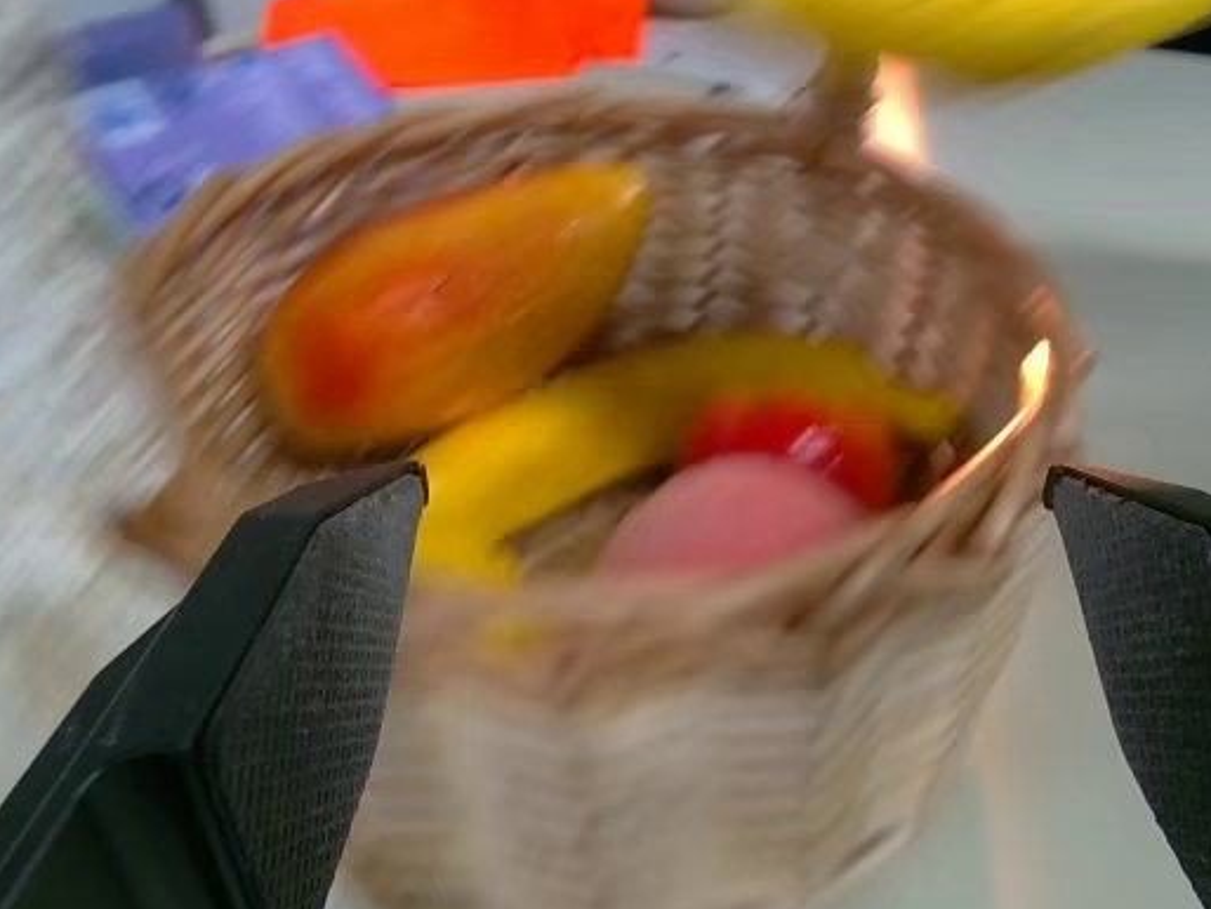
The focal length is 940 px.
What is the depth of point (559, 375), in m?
0.27
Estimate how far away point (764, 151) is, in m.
0.26
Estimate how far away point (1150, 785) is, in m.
0.09
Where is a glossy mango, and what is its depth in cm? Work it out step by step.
Pixel: (444, 309)
Edge pixels: (261, 379), (636, 244)
Size in pixels = sqrt((636 - 261)**2 + (379 - 244)**2) = 399 px
Real size ~ 10.8 cm
Depth = focal length * real size / size in pixels = 940 * 10.8 / 399 = 25.4 cm
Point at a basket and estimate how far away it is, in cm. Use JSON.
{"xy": [632, 792], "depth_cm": 14.5}
